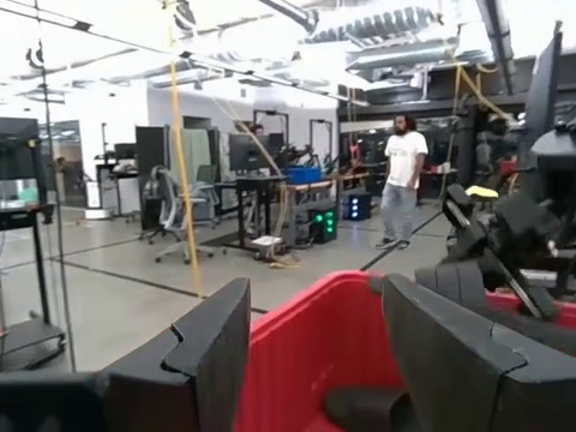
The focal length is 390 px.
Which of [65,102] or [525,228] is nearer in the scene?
[525,228]

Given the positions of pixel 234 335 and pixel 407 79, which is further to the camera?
pixel 407 79

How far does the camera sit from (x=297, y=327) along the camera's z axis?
1.703 feet

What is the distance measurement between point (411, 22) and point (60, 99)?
4864mm

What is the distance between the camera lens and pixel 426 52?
5.00 meters

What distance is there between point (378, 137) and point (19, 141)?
482.9 cm

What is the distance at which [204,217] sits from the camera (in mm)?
5170

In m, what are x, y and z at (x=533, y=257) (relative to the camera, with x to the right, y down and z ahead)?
(0.254, 0.043, 0.405)

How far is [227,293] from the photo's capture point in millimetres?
90

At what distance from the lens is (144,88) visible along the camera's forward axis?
18.734ft

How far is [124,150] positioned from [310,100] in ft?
9.46

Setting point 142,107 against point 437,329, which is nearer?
point 437,329

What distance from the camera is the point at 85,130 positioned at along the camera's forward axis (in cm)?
563.7

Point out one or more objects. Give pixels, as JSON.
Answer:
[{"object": "person", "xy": [405, 174]}]

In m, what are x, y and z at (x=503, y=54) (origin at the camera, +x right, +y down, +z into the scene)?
(2.203, -1.652, 4.012)

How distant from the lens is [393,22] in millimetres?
4312

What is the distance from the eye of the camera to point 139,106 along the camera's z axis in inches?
225.94

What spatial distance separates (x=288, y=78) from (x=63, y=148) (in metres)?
3.46
